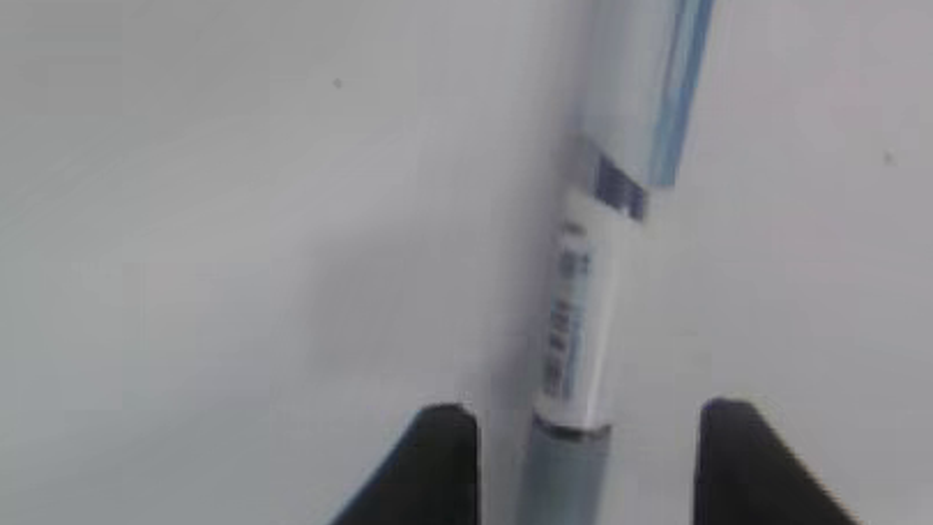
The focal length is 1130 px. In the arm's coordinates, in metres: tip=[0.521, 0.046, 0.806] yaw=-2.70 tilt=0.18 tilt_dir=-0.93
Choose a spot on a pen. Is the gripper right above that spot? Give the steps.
Pen: pixel (588, 362)
Where the gripper would land: (591, 366)
Offset right in the picture ≈ -0.001 m
Offset up in the picture ≈ 0.000 m
Picture right, in the arm's axes = (cos(yaw), sin(yaw)) = (cos(-2.70), sin(-2.70)) = (-0.904, -0.427)
Picture up, in the arm's axes = (-sin(yaw), cos(yaw)) = (0.427, -0.904)
Move = offset right * picture right + offset up * picture up = -0.001 * (-0.904, -0.427) + 0.000 * (0.427, -0.904) = (0.001, 0.000) m
Goal = tip + move = (0.521, 0.046) + (0.001, 0.000) = (0.522, 0.046) m
Length of the move = sqrt(0.001^2 + 0.000^2) = 0.001 m
Lined up (within 0.02 m)? 0.001 < 0.02, so yes
